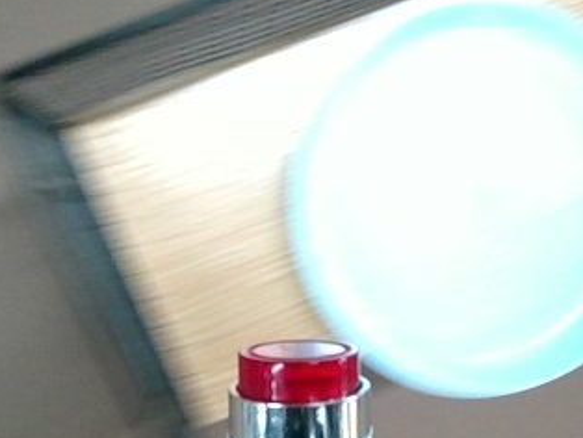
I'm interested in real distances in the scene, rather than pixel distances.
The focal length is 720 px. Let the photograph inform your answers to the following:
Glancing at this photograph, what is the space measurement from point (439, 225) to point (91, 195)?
16.1cm

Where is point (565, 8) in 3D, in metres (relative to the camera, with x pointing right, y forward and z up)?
(0.141, 0.363, 0.109)

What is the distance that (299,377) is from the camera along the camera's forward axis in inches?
4.83

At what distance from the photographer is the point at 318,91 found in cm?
33.9

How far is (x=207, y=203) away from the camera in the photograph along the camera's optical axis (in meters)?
0.334

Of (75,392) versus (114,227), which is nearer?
(114,227)

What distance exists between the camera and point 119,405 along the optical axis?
1.595 feet

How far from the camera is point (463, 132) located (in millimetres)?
345

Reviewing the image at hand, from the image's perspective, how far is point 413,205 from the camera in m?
0.343

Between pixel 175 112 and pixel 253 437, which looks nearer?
pixel 253 437

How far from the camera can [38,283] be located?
477 mm

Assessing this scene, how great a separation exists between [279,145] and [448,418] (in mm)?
283

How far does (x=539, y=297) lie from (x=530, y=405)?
211 mm

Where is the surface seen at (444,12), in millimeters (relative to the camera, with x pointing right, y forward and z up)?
(72, 336, 97)

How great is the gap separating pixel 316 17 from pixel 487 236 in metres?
0.132

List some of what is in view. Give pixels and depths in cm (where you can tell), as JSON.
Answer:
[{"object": "basket", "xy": [106, 260]}, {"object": "plate", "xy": [481, 192], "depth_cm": 34.7}, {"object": "red button", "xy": [297, 435], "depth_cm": 12.3}]

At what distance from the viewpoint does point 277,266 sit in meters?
0.339

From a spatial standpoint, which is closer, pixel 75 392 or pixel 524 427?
pixel 75 392
